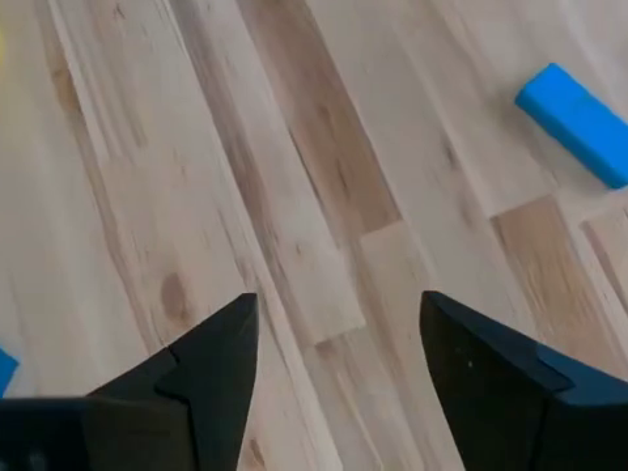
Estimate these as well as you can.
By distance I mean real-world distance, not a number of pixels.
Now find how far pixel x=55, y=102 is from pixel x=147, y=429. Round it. 13 in
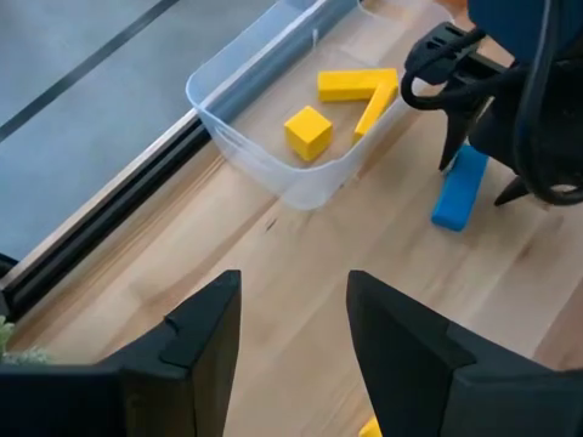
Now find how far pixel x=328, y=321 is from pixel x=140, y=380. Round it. 11 in
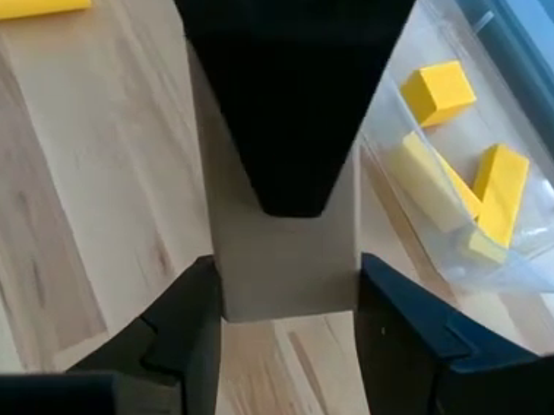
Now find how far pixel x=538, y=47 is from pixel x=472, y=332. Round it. 13 in
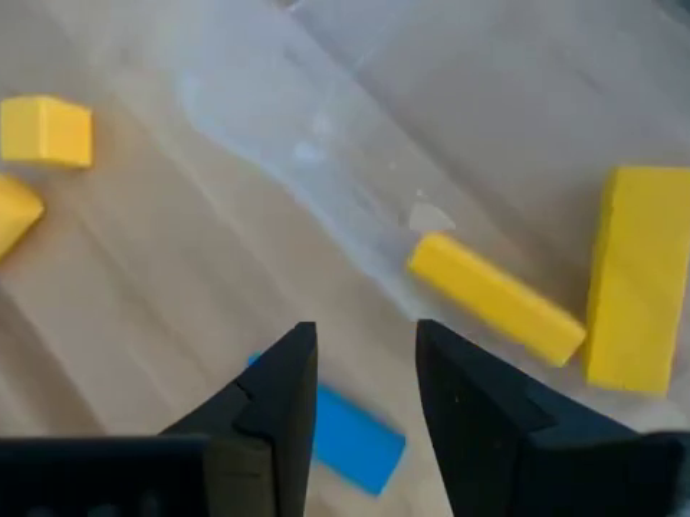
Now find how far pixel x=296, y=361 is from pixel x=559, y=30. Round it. 6 in
